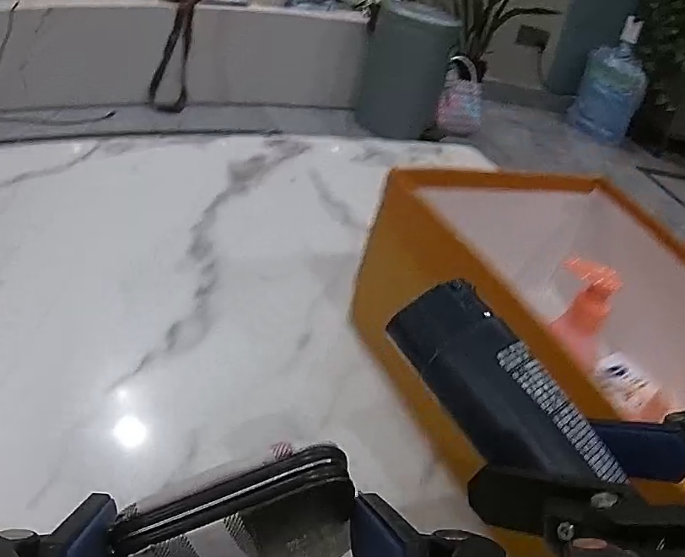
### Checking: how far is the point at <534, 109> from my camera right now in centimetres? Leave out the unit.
263.1

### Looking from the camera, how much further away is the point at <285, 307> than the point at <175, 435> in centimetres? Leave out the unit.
11.3

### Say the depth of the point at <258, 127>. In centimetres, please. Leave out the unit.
173.6

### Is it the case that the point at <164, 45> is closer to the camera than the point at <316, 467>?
No.

